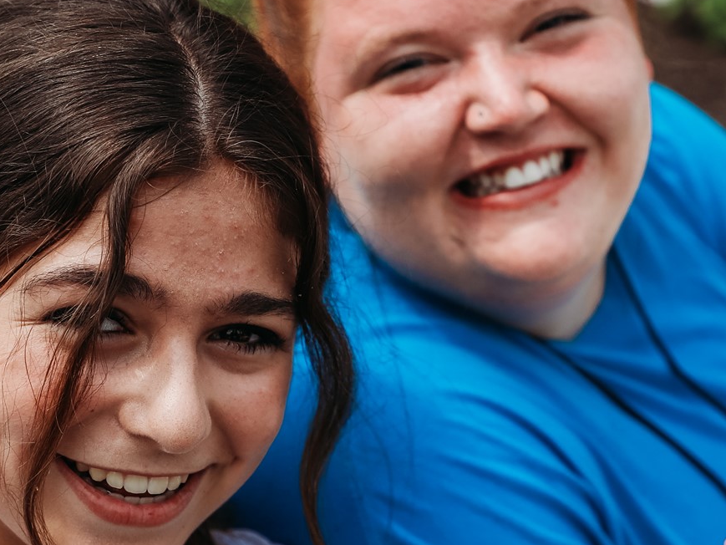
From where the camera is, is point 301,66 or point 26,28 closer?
point 26,28

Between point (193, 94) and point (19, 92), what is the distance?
13 centimetres

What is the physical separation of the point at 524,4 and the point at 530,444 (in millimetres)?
432

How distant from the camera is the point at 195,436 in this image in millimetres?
1245

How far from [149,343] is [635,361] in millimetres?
688

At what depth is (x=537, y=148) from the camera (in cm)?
165

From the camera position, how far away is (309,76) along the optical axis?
1.68 meters

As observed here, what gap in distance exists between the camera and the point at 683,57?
293 inches

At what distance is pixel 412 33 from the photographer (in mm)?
1617

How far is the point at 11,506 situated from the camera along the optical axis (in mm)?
1259

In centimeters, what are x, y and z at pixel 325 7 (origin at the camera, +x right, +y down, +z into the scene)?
(-4, -26, 166)

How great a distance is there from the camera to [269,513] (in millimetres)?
1614

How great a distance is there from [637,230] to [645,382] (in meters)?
0.22

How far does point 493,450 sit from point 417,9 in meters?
0.43

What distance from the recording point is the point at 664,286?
1885 mm

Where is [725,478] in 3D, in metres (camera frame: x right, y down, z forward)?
(0.39, 0.22, 1.75)

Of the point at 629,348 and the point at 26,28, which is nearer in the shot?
the point at 26,28

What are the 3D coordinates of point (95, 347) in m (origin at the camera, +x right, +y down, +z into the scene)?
(-0.20, 0.06, 1.24)

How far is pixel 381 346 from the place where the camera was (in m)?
1.65

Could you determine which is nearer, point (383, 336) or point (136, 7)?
point (136, 7)

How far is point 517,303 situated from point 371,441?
0.77ft
